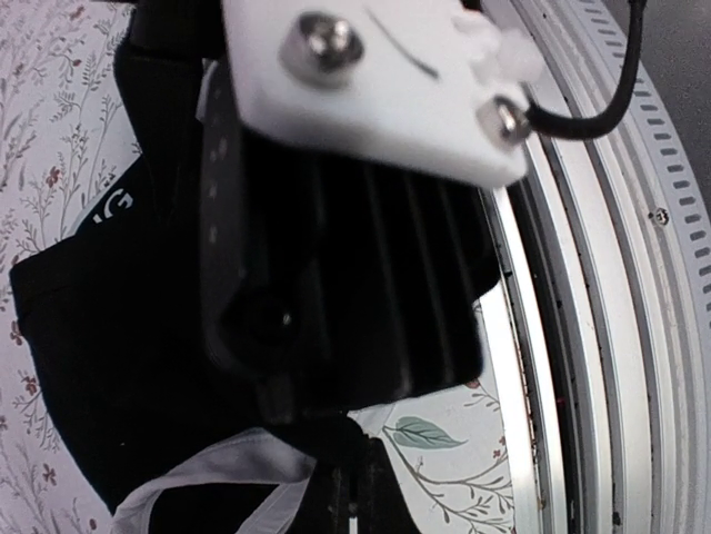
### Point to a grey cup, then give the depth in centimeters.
This photo doesn't show any grey cup.

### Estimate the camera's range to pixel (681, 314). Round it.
16cm

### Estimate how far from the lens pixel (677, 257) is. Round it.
16cm

